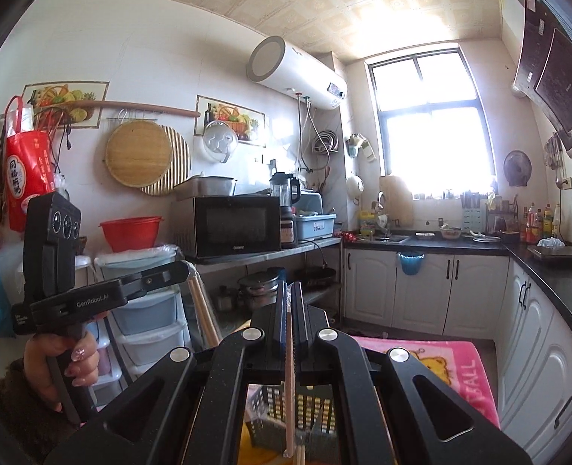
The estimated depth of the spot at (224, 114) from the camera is 5 ft.
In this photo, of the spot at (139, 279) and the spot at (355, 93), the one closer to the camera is the spot at (139, 279).
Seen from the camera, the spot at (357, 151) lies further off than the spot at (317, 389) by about 6 ft.
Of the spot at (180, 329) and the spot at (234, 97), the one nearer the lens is the spot at (180, 329).
